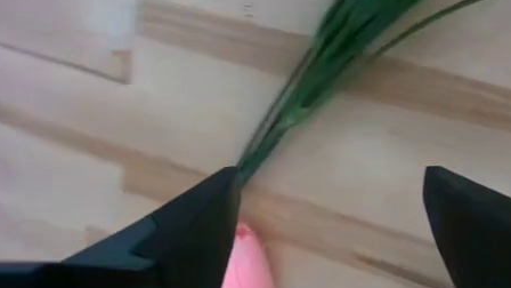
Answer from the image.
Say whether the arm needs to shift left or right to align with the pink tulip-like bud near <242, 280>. Left.
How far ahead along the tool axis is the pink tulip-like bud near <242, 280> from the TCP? Estimated 1.3 in.
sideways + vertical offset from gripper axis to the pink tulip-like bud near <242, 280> The gripper should go 1.5 in left and 2.7 in down.
